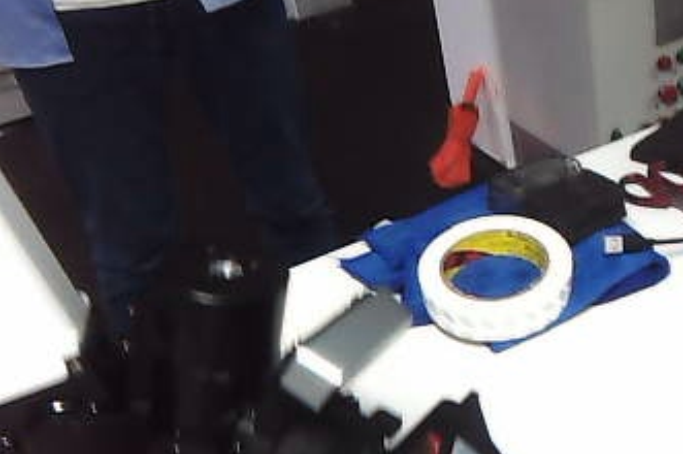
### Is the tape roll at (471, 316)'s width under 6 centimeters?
No.

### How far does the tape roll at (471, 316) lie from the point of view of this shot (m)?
About 0.685 meters from the camera.

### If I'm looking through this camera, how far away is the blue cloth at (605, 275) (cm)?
Depth: 71.7 centimeters.

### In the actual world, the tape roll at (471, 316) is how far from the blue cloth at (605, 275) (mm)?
I get 111 millimeters.

